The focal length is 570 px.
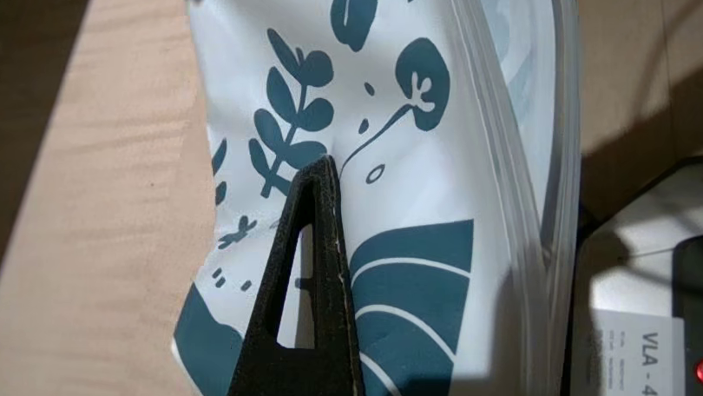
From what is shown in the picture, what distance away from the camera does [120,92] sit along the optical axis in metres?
0.241

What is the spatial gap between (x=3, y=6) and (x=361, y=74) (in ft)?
0.902

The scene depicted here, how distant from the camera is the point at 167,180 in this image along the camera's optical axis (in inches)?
8.52

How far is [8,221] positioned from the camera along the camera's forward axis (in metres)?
0.236

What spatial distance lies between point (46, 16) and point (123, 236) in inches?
5.64

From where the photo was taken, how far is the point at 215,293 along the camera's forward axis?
12.5 cm

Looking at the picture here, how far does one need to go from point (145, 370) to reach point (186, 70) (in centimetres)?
12.2

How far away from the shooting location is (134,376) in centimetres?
19.1

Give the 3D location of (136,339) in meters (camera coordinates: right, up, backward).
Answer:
(-0.077, -0.051, -0.196)

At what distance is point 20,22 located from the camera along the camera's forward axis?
0.282 m

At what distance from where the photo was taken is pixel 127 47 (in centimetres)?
24.9

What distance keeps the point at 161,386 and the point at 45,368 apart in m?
0.054

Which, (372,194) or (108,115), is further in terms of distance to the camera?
(108,115)

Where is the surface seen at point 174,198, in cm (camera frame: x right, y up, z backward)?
(-6.9, 0.0, -21.3)

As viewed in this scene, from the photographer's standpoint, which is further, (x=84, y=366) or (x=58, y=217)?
(x=58, y=217)

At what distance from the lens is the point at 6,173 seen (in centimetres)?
24.6

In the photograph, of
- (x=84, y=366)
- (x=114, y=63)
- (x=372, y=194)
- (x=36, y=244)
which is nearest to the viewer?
(x=372, y=194)
